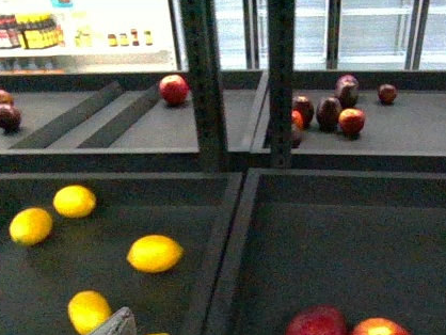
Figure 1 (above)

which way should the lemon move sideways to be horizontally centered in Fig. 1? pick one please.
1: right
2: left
1

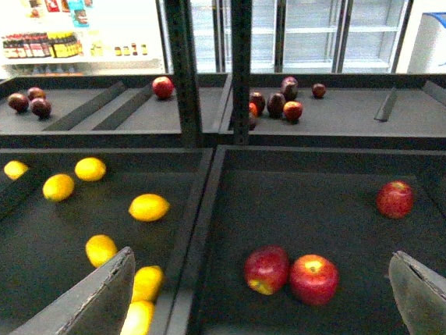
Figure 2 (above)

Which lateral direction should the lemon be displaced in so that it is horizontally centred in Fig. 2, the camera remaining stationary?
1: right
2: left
1

